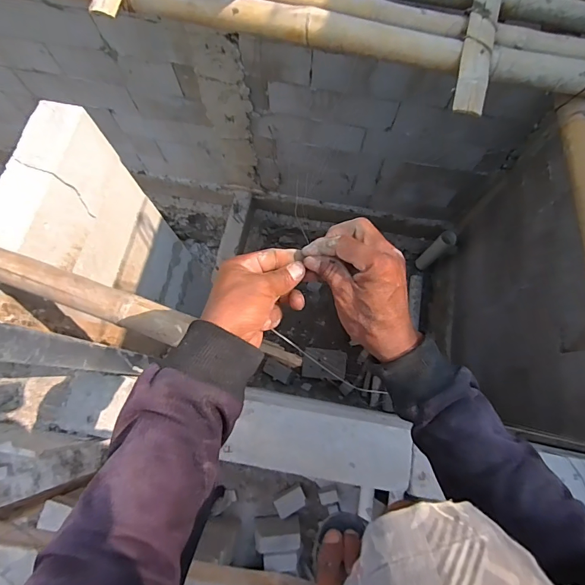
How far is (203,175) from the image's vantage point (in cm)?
261.8

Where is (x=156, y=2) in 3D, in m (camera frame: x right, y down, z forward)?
(-0.300, -0.643, 0.792)

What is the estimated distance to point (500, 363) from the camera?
1.764m

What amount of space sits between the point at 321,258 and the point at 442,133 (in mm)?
1784

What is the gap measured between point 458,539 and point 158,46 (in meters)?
1.997

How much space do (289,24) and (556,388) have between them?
1.412 m

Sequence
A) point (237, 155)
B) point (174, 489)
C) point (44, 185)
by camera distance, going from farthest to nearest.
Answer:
point (237, 155) → point (44, 185) → point (174, 489)

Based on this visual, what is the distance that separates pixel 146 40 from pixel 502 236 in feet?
5.990

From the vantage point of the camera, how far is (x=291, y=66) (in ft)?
5.116

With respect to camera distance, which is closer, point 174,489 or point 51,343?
point 174,489

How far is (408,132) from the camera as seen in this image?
5.918ft

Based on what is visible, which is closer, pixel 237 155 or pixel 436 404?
pixel 436 404

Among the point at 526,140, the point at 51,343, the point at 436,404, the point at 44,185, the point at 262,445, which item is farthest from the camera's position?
the point at 526,140

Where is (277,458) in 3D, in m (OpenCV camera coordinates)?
(-0.024, 0.275, 0.671)

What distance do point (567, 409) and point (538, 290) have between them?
40.8 cm

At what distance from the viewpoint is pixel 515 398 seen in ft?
5.425

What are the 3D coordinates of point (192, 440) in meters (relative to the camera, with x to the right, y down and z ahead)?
(-0.069, 0.101, 0.279)

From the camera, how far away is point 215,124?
207.5 cm

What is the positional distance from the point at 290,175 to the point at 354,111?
2.326ft

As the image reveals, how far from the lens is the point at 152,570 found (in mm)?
252

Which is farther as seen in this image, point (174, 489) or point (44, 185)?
point (44, 185)

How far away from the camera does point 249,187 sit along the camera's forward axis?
257.5 centimetres

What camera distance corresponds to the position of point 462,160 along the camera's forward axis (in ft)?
6.418
